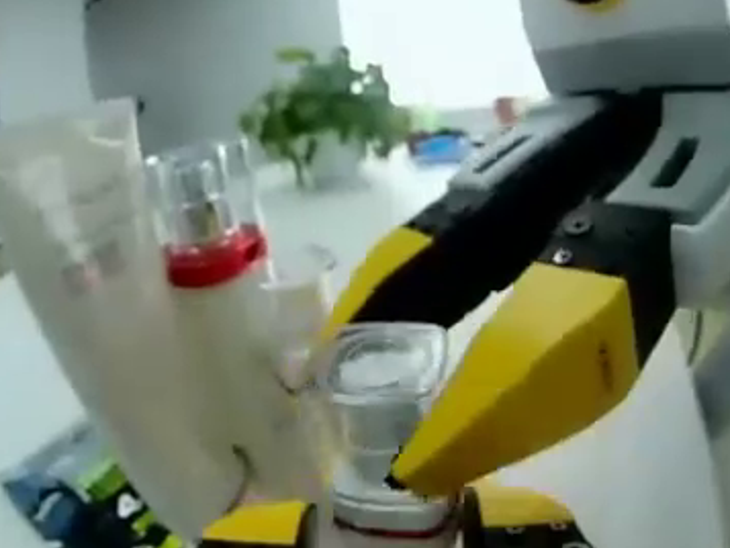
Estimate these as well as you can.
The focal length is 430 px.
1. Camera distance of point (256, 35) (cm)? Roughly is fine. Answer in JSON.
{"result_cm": 247}
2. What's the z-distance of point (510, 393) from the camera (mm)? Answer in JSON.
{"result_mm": 64}
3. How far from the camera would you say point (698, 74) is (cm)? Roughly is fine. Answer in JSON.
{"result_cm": 9}
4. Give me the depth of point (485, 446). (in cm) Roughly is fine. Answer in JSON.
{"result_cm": 7}
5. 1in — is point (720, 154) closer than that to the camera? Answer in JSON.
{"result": false}
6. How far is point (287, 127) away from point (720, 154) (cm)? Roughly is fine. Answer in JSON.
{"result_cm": 93}
